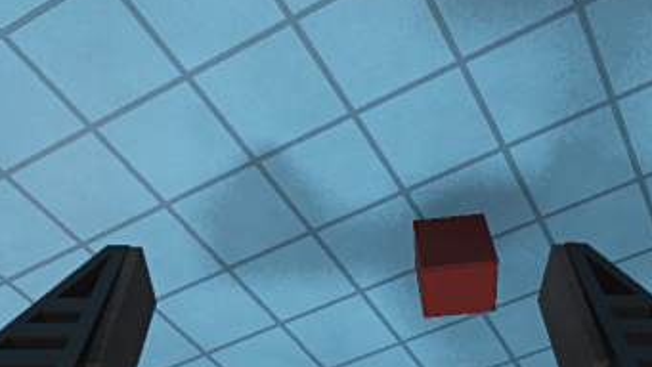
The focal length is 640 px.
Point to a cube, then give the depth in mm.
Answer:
[456,266], 182 mm

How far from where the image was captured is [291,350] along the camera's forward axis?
0.239 meters

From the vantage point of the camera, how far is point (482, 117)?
0.176m

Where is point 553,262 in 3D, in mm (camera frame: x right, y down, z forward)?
(39, 14, 109)

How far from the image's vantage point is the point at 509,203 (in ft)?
0.643

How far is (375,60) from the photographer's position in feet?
0.540

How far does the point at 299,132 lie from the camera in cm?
17.9

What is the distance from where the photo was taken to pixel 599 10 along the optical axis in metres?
0.156

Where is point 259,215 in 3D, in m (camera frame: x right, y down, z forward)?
(-0.020, 0.009, 0.198)

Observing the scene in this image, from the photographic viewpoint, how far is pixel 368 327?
0.760ft

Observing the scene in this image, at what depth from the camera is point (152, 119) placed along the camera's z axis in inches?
6.91
